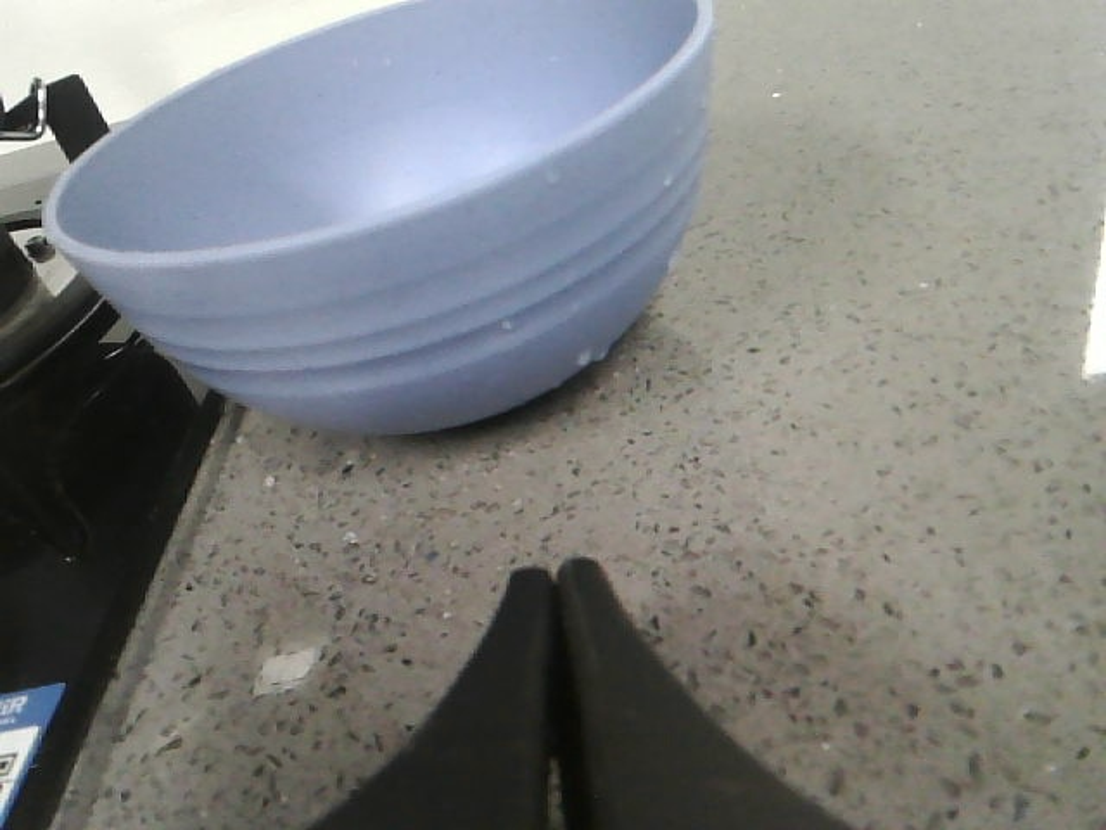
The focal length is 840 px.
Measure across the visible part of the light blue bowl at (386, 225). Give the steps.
Real size ≈ 12.7 cm
Edge pixels: (45, 216), (686, 216)
Size in the image = 686 - 45 = 641 px
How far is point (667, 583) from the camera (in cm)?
15.6
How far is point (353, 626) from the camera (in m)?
0.166
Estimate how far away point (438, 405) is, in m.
0.169
